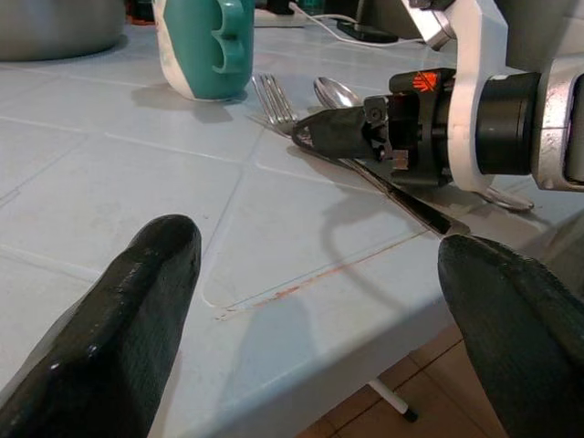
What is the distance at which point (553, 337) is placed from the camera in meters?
0.061

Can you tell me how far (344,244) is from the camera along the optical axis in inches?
6.75

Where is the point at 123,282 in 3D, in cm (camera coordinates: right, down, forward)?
(-3.0, 1.1, 6.5)

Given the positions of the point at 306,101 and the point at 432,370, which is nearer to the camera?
the point at 306,101

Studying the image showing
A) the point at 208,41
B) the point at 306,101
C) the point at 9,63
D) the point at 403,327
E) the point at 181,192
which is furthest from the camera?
the point at 9,63

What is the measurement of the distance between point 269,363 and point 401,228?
0.319 feet

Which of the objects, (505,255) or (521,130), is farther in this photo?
(521,130)

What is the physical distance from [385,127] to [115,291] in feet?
0.505

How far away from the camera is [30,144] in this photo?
23.1 cm

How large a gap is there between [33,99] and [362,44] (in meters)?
0.462

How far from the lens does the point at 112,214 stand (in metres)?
0.176

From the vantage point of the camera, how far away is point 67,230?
0.539 ft

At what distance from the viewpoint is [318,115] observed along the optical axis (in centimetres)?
22.2

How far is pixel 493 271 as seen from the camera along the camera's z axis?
77 millimetres

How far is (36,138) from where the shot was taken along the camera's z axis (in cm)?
23.8

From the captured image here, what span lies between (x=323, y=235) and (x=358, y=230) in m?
0.018

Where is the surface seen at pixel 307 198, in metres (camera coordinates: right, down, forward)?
(0.006, -0.011, 0.200)

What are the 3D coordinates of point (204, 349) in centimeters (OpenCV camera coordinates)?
(-3.0, 4.3, 12.1)

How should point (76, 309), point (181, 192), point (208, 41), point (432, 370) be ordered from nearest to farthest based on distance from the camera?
point (76, 309)
point (181, 192)
point (208, 41)
point (432, 370)

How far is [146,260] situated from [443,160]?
0.485 ft

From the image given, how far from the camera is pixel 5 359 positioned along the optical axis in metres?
0.112

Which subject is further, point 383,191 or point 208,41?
point 208,41

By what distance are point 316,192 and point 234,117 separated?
0.119 m
